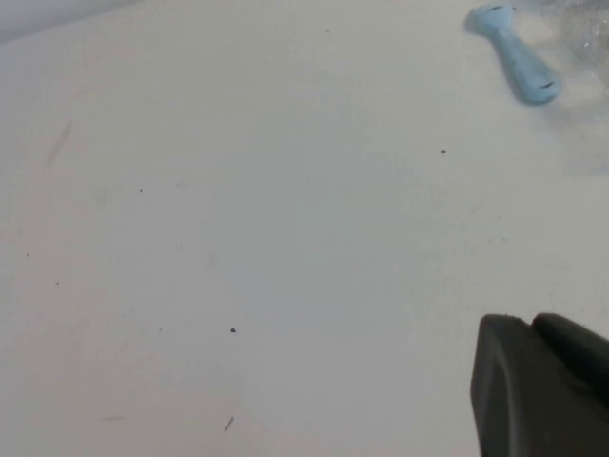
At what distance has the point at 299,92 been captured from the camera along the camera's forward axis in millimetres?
479

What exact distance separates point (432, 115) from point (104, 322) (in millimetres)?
255

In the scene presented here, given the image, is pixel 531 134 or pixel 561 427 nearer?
pixel 561 427

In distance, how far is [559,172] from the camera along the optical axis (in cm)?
33.4

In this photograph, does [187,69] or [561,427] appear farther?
[187,69]

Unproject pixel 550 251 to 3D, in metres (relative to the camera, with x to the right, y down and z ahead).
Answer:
(0.123, 0.009, 0.295)

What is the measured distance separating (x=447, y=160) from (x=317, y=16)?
28.5cm

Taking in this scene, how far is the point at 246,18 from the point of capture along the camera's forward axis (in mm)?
622

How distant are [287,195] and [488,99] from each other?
0.16m

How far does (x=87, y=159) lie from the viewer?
1.595 feet

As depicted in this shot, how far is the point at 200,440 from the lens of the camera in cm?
26.8

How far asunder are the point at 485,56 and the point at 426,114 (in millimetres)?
82

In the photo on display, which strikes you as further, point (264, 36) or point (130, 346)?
point (264, 36)

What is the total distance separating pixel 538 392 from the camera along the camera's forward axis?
0.266 ft

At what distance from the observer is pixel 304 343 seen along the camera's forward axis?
29.3cm

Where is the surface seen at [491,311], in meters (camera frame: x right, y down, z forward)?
(0.088, 0.037, 0.278)

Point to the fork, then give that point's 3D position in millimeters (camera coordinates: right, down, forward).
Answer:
(514,62), at (150, -124, 421)

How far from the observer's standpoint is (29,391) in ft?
1.03
